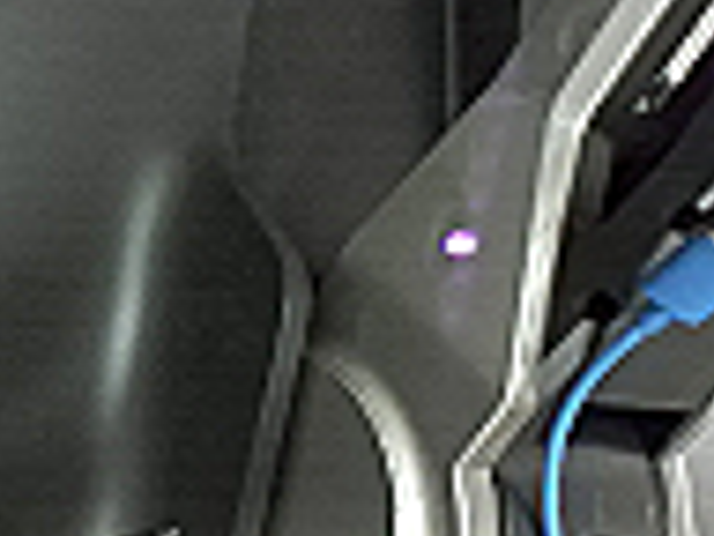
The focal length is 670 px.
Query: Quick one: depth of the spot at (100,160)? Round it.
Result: Somewhere near 20 cm.
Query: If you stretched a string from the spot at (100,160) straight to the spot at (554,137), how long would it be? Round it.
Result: It's about 13 cm.
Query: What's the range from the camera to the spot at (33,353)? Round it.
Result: That's 18 cm.
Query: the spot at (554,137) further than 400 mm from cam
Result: No.
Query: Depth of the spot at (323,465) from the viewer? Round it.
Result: About 20 cm.
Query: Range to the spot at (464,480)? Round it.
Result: That's 18 cm.
